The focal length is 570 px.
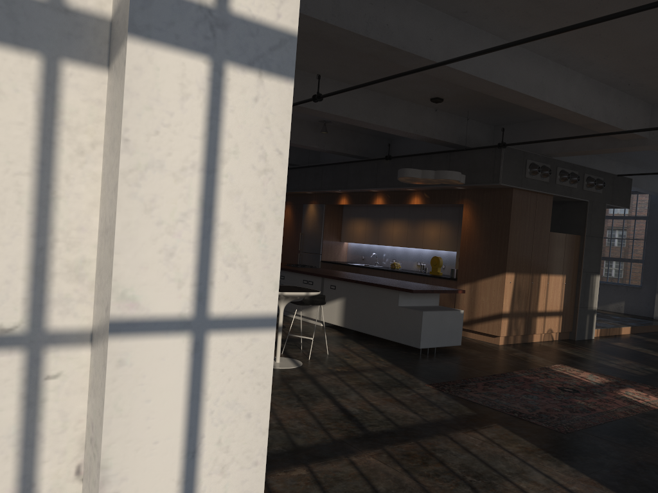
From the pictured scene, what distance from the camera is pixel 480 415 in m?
5.58

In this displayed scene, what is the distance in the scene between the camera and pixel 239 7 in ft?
4.32

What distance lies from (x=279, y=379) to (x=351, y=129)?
7.20 m

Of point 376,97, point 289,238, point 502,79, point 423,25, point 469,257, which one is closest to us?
point 423,25

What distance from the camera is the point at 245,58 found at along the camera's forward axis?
133cm

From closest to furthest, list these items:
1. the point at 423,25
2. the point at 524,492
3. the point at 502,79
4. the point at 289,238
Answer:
the point at 524,492
the point at 423,25
the point at 502,79
the point at 289,238

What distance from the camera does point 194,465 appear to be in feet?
4.37

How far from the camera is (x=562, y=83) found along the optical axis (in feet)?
23.1

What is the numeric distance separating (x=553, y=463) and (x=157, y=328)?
4.05 m

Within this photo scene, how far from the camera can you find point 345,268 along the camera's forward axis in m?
13.3

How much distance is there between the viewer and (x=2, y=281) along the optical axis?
1184mm

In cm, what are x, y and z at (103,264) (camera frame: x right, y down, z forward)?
(-55, 1, 125)

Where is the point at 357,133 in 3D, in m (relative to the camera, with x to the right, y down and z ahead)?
(0.09, -2.75, 12.42)

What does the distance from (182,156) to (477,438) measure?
14.1 ft

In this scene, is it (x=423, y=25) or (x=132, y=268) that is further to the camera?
(x=423, y=25)

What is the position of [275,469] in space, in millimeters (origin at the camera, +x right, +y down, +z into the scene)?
(-537, 1458, 3934)

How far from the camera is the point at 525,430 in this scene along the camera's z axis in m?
5.23

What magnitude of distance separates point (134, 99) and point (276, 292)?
21.7 inches

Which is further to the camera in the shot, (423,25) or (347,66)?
(347,66)

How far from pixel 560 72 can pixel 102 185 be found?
22.5 feet

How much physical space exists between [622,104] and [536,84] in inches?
79.6

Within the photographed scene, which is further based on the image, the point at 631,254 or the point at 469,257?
the point at 631,254

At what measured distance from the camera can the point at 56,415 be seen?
1.27 m
